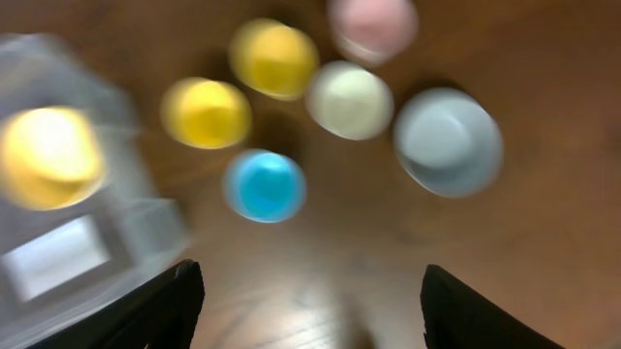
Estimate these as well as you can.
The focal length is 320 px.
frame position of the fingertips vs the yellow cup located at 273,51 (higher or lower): lower
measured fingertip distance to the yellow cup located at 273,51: 31.4 cm
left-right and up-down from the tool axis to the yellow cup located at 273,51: 4.1 cm left, 4.9 cm up
